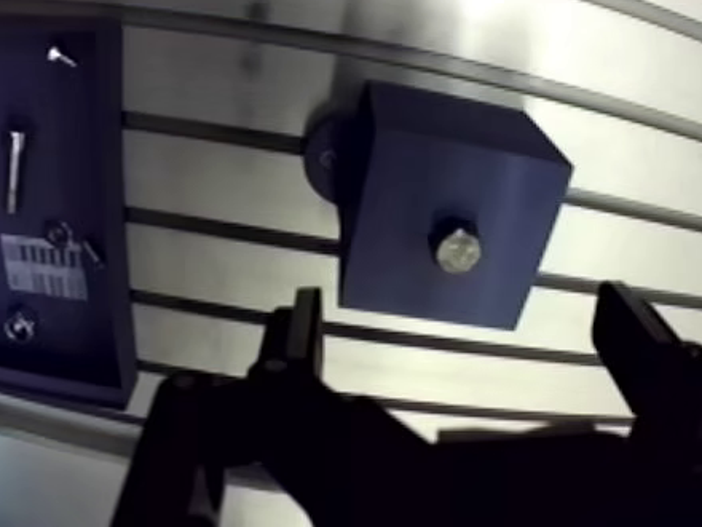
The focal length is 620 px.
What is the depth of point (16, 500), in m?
0.394
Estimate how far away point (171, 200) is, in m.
0.293
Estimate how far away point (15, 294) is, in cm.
31.0
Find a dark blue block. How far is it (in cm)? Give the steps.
Position in the image: (463, 166)
Edges: (354, 193), (553, 226)
Span in pixels = √((553 − 354)² + (226 − 193)²) = 202 px
True span ≈ 7.6 cm
Distance from the camera = focal length × true span ÷ span in pixels = 620 × 7.6 ÷ 202 = 23.3 cm
